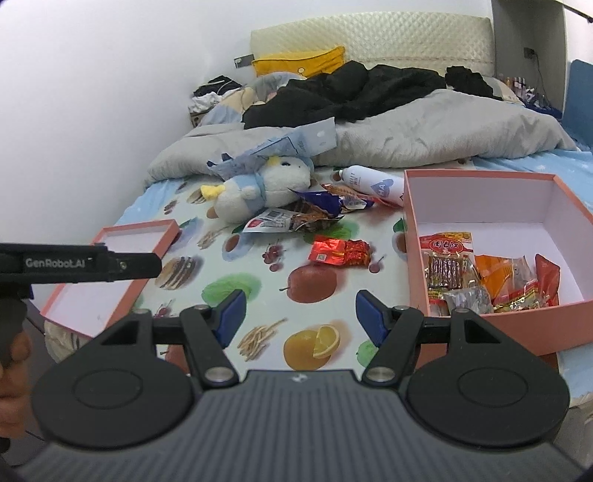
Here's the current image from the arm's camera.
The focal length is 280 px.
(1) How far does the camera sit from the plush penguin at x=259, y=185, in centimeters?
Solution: 58.2 centimeters
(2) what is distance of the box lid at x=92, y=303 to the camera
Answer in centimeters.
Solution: 47.6 centimeters
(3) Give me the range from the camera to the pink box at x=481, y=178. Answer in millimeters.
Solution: 418 millimeters
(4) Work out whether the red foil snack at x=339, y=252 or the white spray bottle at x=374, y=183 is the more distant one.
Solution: the white spray bottle
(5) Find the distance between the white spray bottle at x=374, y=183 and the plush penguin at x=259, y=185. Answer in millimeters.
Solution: 247 millimeters
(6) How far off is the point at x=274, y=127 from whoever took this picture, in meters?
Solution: 0.850 meters
